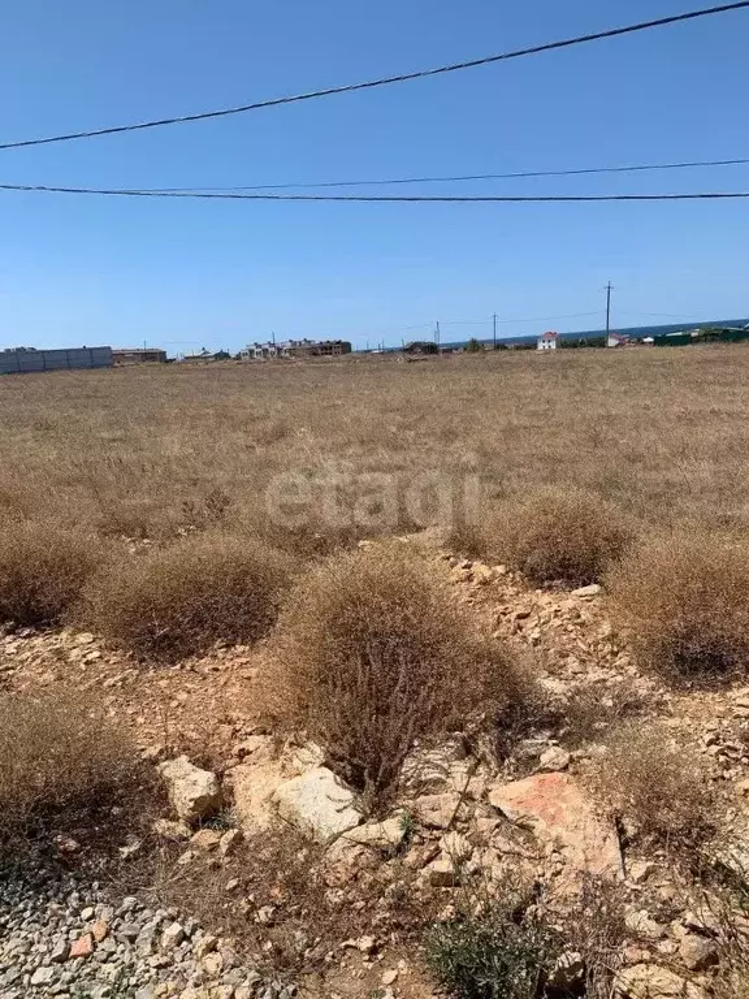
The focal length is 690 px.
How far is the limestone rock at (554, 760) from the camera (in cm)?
310.5
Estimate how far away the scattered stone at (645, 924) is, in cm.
224.2
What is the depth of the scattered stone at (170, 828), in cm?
289.8
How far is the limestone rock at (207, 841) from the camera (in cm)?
283.4
